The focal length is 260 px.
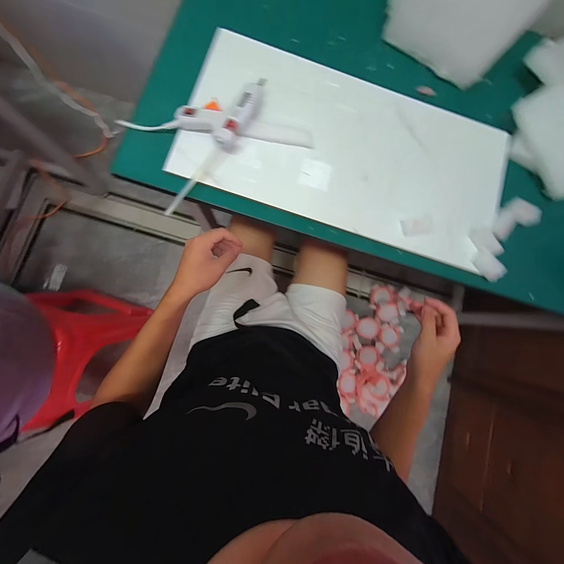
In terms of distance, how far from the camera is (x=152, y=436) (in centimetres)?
35.1

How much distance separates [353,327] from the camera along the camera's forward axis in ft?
3.87

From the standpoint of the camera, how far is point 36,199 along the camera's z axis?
1109 mm

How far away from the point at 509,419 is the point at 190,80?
1384 millimetres

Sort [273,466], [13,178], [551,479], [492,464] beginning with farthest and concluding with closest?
[13,178] → [492,464] → [551,479] → [273,466]

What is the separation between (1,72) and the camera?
3.816 feet

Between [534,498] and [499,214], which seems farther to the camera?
[534,498]

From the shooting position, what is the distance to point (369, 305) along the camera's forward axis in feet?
4.04

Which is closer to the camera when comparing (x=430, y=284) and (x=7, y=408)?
(x=7, y=408)

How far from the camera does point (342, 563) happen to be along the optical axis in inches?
2.65

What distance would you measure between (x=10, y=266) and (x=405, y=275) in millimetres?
1805

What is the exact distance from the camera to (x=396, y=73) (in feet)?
1.71

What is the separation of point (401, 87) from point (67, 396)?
1.13m

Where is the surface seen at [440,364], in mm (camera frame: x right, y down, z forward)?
(245, 127, 395)

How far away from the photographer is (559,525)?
0.69 m

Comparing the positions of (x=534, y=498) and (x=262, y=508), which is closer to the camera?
(x=262, y=508)

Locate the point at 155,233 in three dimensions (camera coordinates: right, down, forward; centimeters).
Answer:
(-58.8, -22.4, 118.9)

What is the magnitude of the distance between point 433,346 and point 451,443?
109.6 cm

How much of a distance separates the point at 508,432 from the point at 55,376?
4.768 feet

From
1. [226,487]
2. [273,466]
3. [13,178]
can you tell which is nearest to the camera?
[226,487]

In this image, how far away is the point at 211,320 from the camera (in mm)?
559

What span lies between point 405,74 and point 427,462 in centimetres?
147.3

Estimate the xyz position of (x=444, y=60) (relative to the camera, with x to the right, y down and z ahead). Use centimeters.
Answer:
(32.1, -43.7, 50.4)
